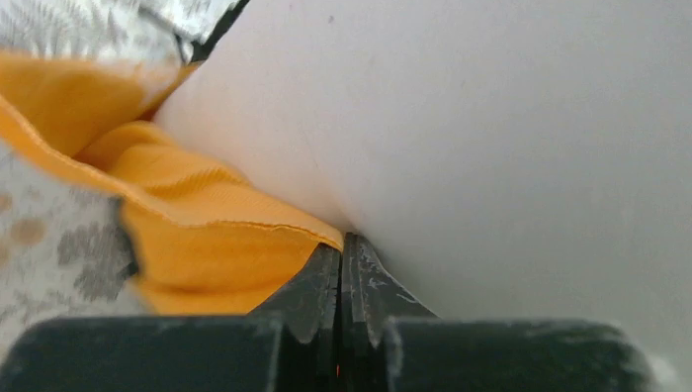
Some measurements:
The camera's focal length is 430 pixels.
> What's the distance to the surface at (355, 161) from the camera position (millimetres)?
117 millimetres
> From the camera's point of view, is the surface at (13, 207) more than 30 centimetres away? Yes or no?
Yes
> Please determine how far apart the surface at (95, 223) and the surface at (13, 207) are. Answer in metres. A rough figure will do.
0.08 metres
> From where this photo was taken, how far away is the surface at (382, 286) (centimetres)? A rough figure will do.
9 centimetres
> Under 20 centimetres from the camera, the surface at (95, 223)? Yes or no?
No
